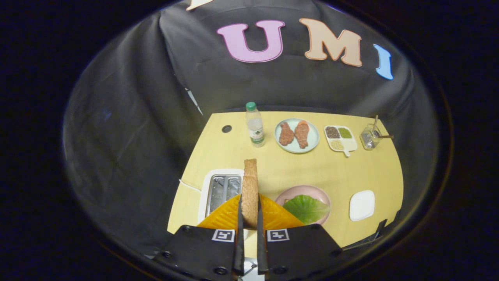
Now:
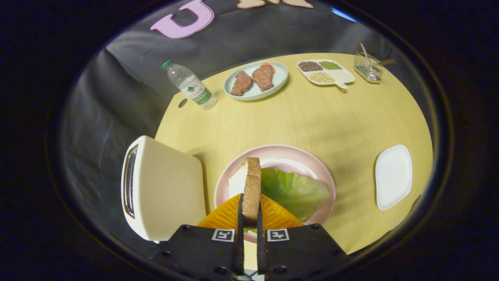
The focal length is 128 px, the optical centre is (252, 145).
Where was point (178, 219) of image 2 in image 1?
hidden
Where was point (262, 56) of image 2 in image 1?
[299, 106]
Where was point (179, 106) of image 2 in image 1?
[223, 130]
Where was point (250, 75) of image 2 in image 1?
[292, 129]
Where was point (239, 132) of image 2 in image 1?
[283, 172]
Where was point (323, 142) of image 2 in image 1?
[327, 187]
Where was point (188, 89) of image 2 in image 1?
[256, 132]
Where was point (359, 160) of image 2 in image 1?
[343, 198]
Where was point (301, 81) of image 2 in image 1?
[324, 145]
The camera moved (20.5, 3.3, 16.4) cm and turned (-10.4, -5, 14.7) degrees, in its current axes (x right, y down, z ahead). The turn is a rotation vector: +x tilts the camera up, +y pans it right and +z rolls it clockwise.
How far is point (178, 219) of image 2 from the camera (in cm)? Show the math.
In image 1: hidden, so can't triangulate
Depth: about 16.2 cm
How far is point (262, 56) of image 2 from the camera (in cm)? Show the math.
In image 1: (299, 106)
Lens distortion: too large to triangulate
Depth: about 48.9 cm
